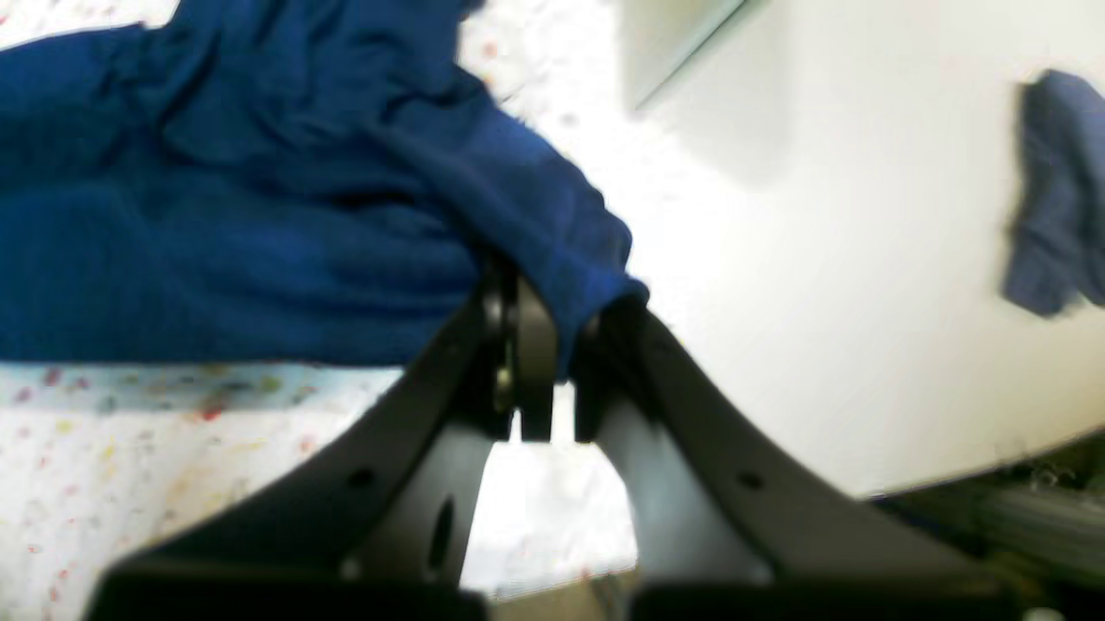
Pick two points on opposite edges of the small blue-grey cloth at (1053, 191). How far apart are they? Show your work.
Physical span ≈ 28.9 cm
Edge pixels: (1053, 70), (1053, 316)
Span in pixels = 316 − 70 = 246 px
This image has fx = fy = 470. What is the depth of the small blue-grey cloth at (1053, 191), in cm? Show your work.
Distance = focal length × physical span / span in pixels = 470 × 28.9 / 246 = 55.2 cm
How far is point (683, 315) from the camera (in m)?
0.43
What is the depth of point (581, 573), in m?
0.40
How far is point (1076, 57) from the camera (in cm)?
58.0
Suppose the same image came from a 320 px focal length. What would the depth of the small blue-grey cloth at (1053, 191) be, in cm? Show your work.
Distance = focal length × physical span / span in pixels = 320 × 28.9 / 246 = 37.6 cm
